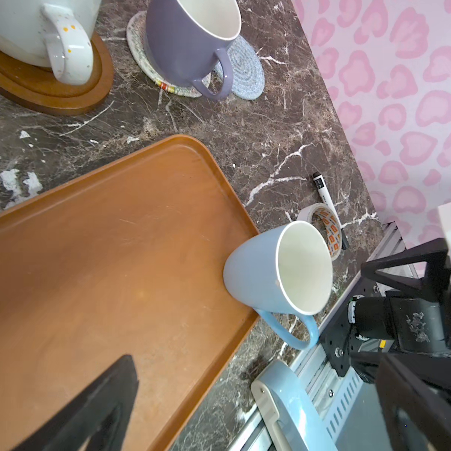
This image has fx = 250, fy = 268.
Q1. How far forward is the lavender mug @ (192, 29), measured from the fingertips along where the gripper points in centimeters?
A1. ~23.4 cm

Q2. How far forward is the brown coaster @ (27, 83), measured from the fingertips along where the gripper points in centimeters?
A2. ~18.3 cm

Q3. How far forward is the grey-blue coaster @ (247, 88), measured from the fingertips along where the gripper points in centimeters?
A3. ~38.1 cm

Q4. How far forward is the speckled white mug @ (42, 32), measured from the fingertips along where the gripper points in centimeters?
A4. ~16.1 cm

Q5. Up or down, in the image from the gripper's camera, to point the fingers at the speckled white mug @ (42, 32)?
A5. Up

Q6. Based on the wrist camera image, which vertical direction must the end effector shift to point directly at the grey-blue coaster @ (247, 88)?
A6. Up

Q7. is the gripper right of the speckled white mug @ (42, 32)
Return a boolean.
A7. True

